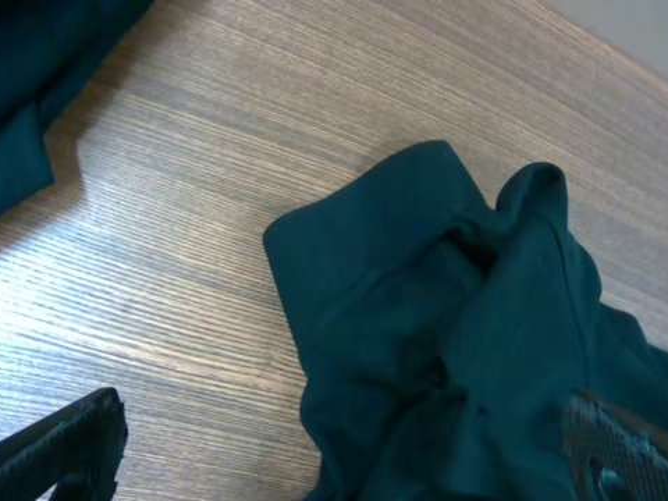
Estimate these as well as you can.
The gripper's vertical error to the garment seen at <2, 56>, expressed in its own frame, is 63mm up.
Ignoring sideways offset, the garment seen at <2, 56> is ahead of the fingertips along the tool axis by 135mm.
In the photo, the garment seen at <2, 56> is found to the left of the gripper.
